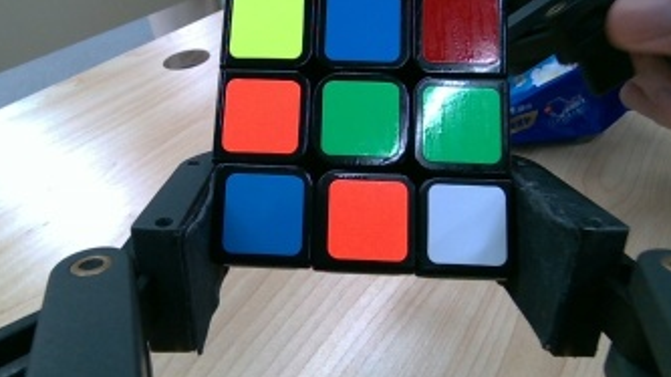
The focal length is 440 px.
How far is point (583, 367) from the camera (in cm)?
17.3
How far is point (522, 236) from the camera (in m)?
0.08
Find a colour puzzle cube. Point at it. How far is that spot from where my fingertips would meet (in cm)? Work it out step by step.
Where the fingertips would meet: at (348, 183), depth ~ 11.2 cm
Colour puzzle cube: at (361, 182), depth ~ 8.5 cm
Forward = object depth - fingertip depth = 8.5 - 11.2 = -2.7 cm
Right of the fingertips ~ 0.0 cm
Down from the fingertips ~ -0.1 cm
Straight-line distance = sqrt(forward**2 + right**2 + down**2) = sqrt((-2.7)**2 + 0.0**2 + (-0.1)**2) = 2.7 cm
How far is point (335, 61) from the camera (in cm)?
8.9
